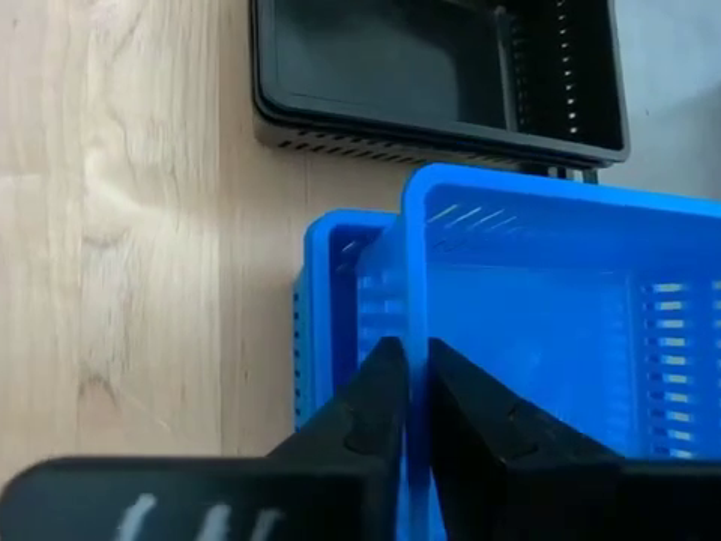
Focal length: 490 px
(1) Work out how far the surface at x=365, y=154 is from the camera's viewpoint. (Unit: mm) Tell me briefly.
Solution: The surface at x=365, y=154 sits 203 millimetres from the camera.
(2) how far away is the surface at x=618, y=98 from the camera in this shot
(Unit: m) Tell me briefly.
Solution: Measured from the camera, the surface at x=618, y=98 is 0.200 metres away.
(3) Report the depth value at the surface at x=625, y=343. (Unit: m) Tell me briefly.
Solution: The camera is separated from the surface at x=625, y=343 by 0.190 metres.
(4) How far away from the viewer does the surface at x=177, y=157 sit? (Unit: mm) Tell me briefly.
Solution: The surface at x=177, y=157 appears at a camera distance of 184 millimetres.
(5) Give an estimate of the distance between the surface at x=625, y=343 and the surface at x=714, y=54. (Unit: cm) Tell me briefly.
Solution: The distance of the surface at x=625, y=343 from the surface at x=714, y=54 is about 261.3 centimetres.
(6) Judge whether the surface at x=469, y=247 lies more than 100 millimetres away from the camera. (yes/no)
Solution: yes
